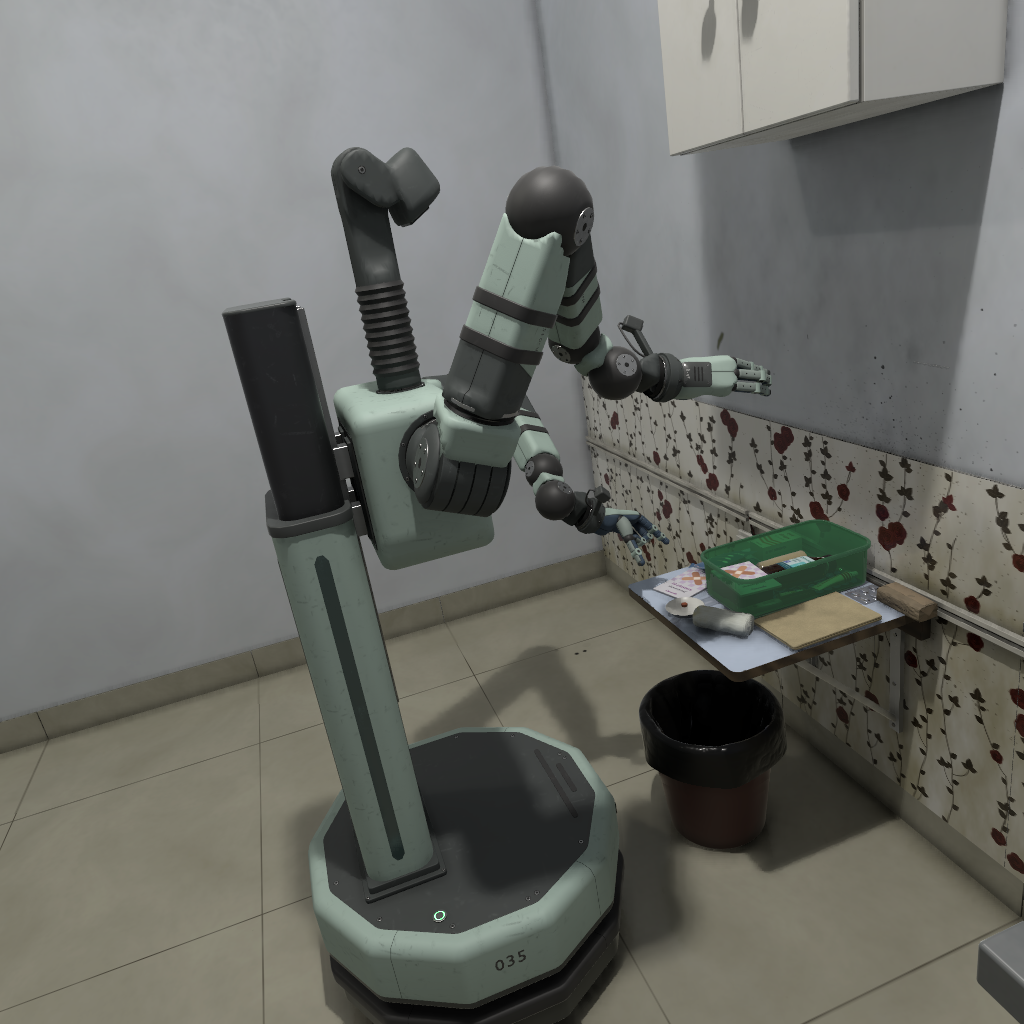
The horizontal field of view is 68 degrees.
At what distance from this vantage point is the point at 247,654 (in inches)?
91.25

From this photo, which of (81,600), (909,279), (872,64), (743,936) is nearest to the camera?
(872,64)

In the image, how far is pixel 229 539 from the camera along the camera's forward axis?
87.12 inches

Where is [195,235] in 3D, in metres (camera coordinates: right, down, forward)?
(-0.823, -0.719, 1.970)

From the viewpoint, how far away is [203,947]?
142.1cm

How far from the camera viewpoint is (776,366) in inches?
57.82

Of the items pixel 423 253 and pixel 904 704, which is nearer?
pixel 904 704

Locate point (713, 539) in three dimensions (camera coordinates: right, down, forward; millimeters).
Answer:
(495, 68, 1861)

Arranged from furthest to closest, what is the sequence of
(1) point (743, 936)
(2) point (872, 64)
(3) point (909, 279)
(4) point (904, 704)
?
(4) point (904, 704) > (1) point (743, 936) > (3) point (909, 279) > (2) point (872, 64)

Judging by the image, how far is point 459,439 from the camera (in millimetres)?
821

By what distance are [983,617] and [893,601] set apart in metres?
0.128

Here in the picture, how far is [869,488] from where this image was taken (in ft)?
4.263

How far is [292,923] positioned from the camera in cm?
144.0

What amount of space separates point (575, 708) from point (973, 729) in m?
0.940

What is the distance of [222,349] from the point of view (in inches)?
81.32

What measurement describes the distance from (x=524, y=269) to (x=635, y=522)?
27.78 inches

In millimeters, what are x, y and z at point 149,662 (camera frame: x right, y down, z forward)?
(-1071, 445, 2240)

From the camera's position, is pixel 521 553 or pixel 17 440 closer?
pixel 17 440

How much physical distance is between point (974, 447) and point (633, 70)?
1.144 metres

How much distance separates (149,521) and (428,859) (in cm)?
140.2

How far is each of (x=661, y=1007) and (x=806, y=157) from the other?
1.381 metres

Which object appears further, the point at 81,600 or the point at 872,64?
the point at 81,600

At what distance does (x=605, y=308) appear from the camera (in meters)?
2.131
